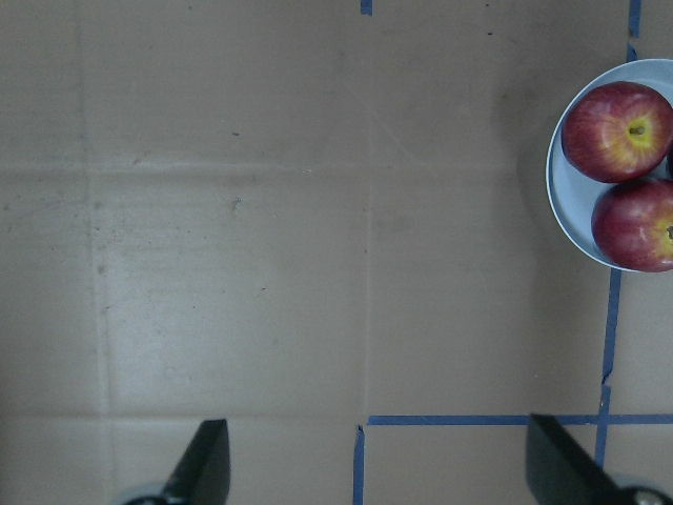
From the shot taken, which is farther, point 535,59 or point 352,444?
point 352,444

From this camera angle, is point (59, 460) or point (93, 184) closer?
point (93, 184)

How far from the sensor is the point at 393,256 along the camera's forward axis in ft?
1.483

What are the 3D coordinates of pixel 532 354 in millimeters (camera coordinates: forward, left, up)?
(467, -182, -101)

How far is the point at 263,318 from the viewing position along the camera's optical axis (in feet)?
1.500

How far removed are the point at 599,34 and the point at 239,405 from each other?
475mm

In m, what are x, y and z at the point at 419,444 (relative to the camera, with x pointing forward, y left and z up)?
(0.477, -0.075, -0.192)

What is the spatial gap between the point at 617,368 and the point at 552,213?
0.168m

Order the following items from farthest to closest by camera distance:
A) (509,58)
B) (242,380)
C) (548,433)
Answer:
(242,380) → (509,58) → (548,433)

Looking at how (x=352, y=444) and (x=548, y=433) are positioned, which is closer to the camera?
(x=548, y=433)

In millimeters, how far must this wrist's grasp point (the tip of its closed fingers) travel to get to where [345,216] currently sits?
301

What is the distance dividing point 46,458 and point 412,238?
1.360ft

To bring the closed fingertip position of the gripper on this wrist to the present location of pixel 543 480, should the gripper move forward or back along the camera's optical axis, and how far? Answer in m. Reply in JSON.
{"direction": "back", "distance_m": 0.027}

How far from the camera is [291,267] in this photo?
45.2 centimetres

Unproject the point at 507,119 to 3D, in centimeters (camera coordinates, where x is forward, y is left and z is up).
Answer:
(43.7, -14.8, 11.7)

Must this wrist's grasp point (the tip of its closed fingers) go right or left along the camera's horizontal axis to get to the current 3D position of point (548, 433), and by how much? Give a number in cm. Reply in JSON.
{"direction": "right", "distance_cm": 4.5}

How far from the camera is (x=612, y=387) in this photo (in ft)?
1.554

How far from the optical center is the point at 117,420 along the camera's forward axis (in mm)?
468

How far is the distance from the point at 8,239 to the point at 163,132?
0.572 feet

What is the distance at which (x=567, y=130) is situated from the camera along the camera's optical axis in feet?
1.319

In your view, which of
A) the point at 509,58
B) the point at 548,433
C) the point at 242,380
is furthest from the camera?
the point at 242,380

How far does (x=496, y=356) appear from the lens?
467 mm

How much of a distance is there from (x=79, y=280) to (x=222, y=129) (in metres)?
0.192

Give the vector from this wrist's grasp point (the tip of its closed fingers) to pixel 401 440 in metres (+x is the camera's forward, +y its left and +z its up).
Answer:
(0.316, -0.046, -0.127)

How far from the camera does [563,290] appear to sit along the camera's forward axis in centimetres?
45.9

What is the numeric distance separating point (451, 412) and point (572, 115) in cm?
29.1

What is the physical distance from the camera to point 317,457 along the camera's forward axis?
0.477 m
